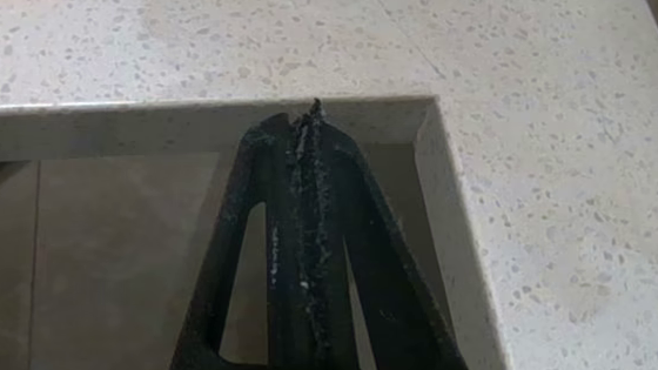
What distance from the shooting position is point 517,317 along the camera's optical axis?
0.894ft

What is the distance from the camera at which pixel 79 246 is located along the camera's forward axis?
127.7 cm

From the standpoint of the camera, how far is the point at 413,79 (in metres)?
0.312

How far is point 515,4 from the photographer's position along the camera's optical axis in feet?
1.113

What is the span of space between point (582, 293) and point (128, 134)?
0.182 metres

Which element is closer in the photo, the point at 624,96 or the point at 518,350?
the point at 518,350

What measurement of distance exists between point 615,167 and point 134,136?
19.1 centimetres

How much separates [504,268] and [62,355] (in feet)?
3.456

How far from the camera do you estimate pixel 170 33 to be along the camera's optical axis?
0.986 feet

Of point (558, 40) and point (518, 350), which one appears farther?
point (558, 40)

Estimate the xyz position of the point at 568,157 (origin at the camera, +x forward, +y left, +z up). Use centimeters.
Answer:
(30.9, -9.1, 1.1)

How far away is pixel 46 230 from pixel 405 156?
3.587 ft

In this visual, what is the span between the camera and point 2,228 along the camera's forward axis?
1267mm

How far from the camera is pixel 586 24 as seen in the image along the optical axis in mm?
343

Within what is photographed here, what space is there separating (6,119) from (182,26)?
0.080m

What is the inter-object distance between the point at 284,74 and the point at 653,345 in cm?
16.5

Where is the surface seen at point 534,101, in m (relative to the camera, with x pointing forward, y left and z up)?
(0.318, -0.081, 0.034)

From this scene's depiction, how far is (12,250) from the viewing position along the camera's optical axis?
1250 mm

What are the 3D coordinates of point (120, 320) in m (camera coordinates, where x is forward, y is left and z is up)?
(1.223, 0.352, -0.226)

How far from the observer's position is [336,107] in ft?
1.008
